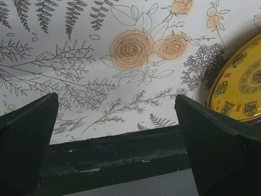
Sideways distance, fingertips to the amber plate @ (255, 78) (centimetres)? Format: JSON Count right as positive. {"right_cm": 16.7}
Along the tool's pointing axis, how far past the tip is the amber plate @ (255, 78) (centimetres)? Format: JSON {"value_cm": 7.0}
